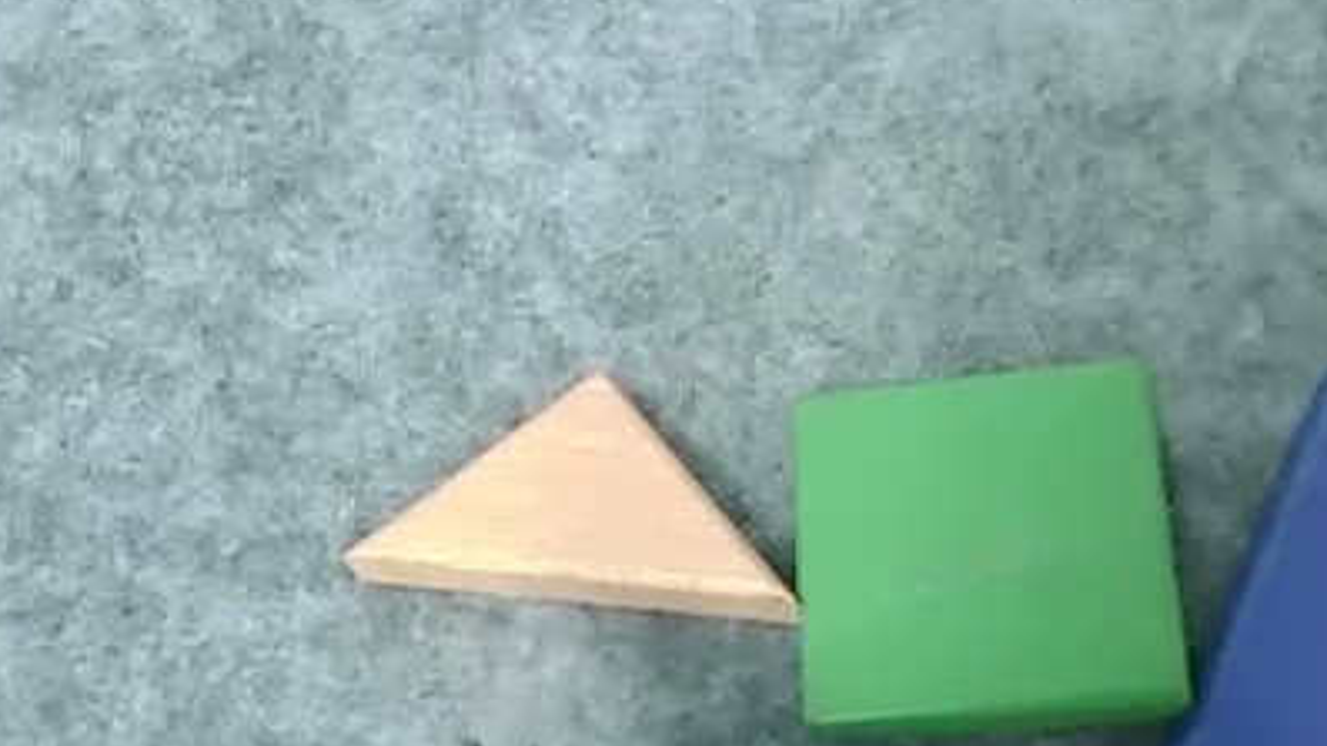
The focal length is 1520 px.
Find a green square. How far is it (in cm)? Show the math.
Location: (987, 556)
Edges: (801, 560), (1168, 538)
Apparent size = √((1168 − 801)² + (560 − 538)²) = 368 px
Actual size ≈ 3.6 cm
Distance from the camera = focal length × actual size / apparent size = 1520 × 3.6 / 368 = 14.9 cm
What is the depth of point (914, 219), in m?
0.180
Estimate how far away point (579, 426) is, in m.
0.174
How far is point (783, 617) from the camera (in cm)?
16.8
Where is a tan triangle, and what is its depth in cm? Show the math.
Location: (576, 513)
Edges: (570, 599), (592, 376)
Apparent size = √((592 − 570)² + (599 − 376)²) = 224 px
Actual size ≈ 2.7 cm
Distance from the camera = focal length × actual size / apparent size = 1520 × 2.7 / 224 = 18.3 cm
